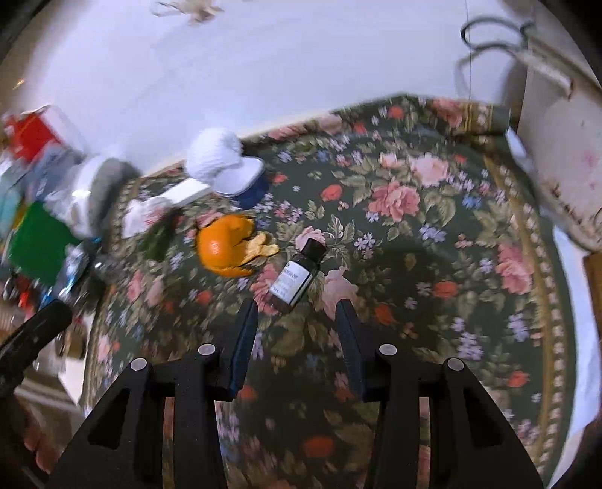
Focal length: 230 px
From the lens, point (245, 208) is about 12.3 inches away.
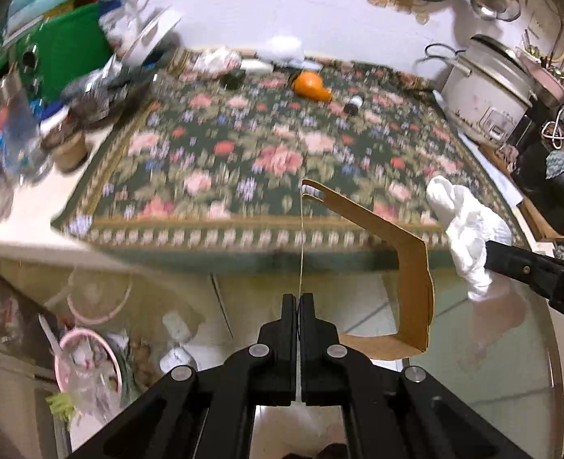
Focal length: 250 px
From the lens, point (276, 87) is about 18.4 inches away.
